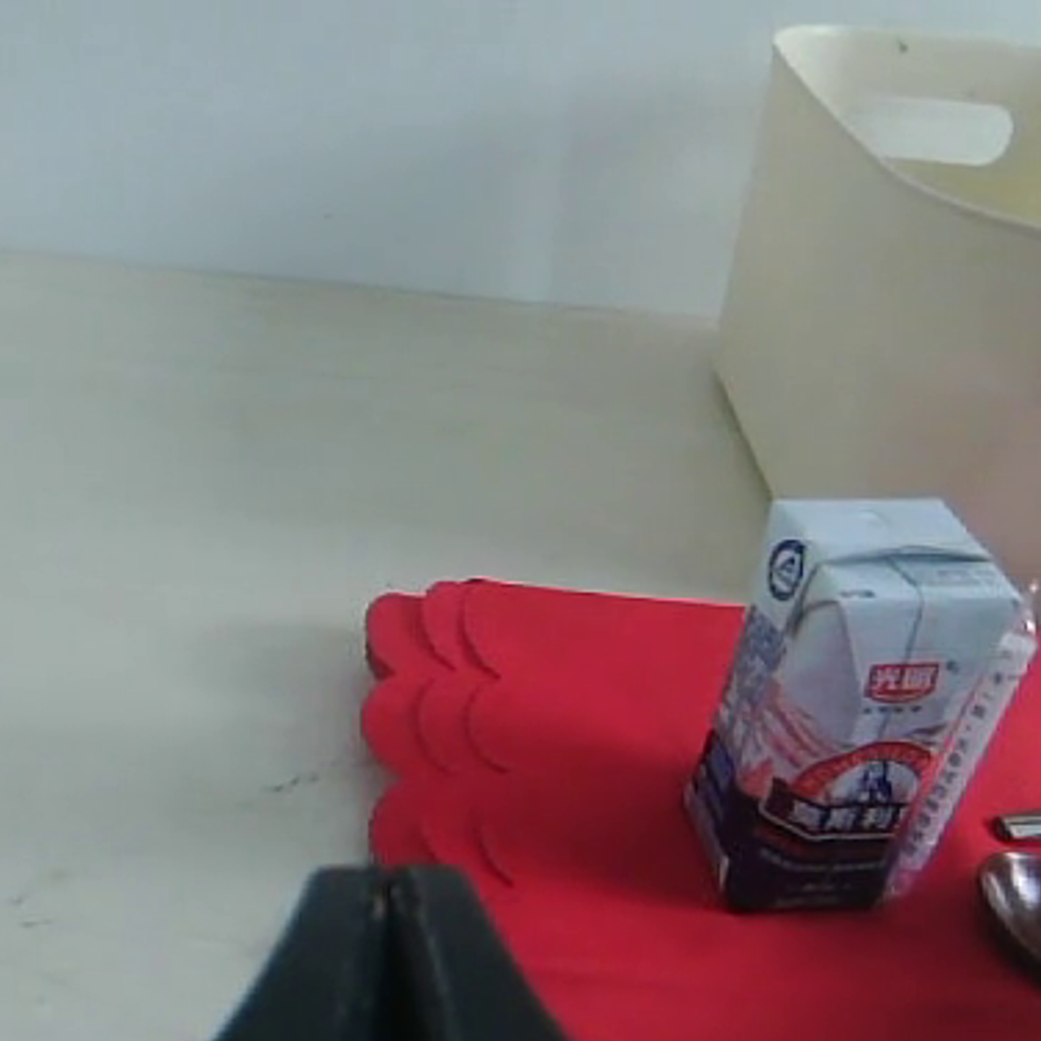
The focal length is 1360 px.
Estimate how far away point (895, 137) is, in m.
0.62
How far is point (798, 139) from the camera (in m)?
0.51
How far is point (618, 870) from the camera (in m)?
0.36
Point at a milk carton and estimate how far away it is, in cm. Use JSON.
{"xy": [884, 649], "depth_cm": 29.6}
